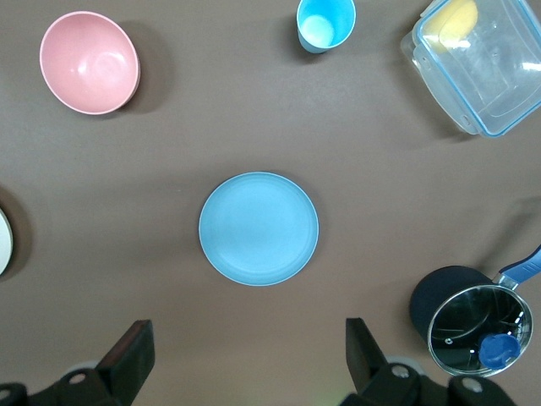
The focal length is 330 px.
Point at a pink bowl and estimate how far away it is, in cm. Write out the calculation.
Position in the image: (89, 62)
Endpoints: (53, 92), (125, 32)
Apparent span = √((125 − 53)² + (92 − 32)²) = 94 px
Actual span ≈ 14.0 cm
Depth = focal length × actual span ÷ apparent span = 330 × 14.0 ÷ 94 = 49.1 cm
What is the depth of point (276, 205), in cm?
56.2
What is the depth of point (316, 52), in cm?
50.6
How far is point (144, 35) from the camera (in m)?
0.499
